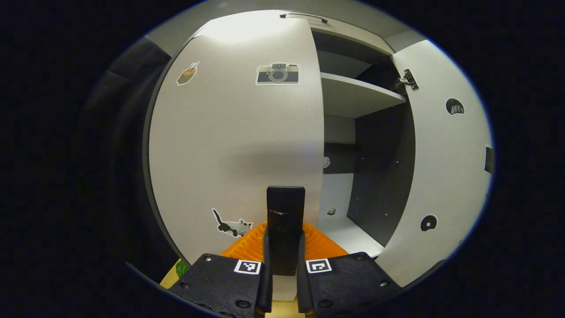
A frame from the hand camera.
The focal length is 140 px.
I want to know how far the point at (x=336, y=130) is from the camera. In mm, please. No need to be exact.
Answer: Approx. 521 millimeters.
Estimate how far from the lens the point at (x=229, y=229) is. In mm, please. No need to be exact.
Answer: Approx. 165 millimeters.
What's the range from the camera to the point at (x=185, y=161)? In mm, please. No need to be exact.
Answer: Approx. 152 millimeters.
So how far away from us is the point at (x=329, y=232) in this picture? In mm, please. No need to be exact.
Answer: Approx. 420 millimeters.
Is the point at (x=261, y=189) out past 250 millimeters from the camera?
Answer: No.
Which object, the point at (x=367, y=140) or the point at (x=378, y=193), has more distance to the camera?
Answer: The point at (x=367, y=140).
